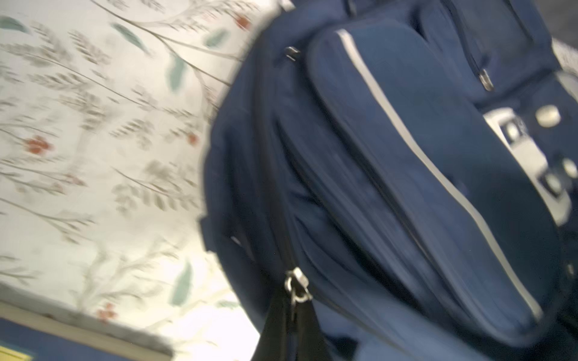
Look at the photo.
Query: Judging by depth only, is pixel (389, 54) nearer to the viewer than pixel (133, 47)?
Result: yep
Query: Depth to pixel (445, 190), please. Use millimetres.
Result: 126 mm
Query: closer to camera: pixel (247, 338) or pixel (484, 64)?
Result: pixel (247, 338)
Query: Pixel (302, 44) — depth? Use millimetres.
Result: 153 mm
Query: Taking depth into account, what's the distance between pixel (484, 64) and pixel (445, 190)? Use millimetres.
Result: 159 mm
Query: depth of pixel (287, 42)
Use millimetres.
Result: 150 mm
